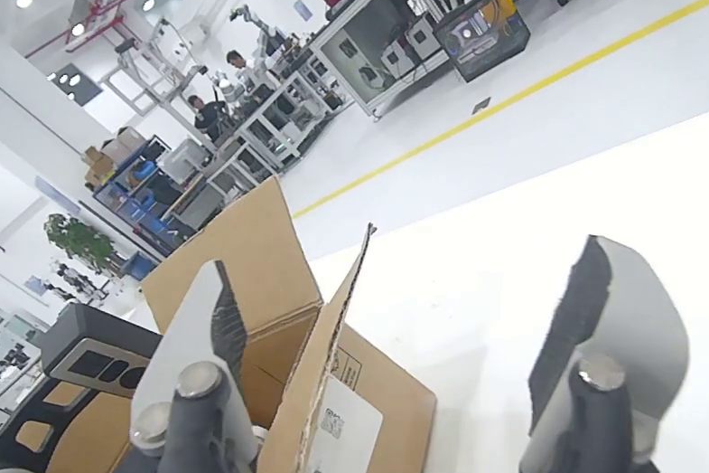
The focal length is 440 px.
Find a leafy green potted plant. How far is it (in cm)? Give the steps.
Pixel: (81, 241)
Edge pixels: (45, 224), (123, 263)
Apparent span = sqrt((123 - 45)^2 + (263 - 224)^2) = 87 px
True span ≈ 97.0 cm
Depth = focal length * true span / apparent span = 440 * 97.0 / 87 = 490.6 cm
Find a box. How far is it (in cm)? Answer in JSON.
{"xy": [275, 321], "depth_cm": 39.0}
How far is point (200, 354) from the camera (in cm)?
9.5
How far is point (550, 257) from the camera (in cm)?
45.0
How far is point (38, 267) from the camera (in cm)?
527.1
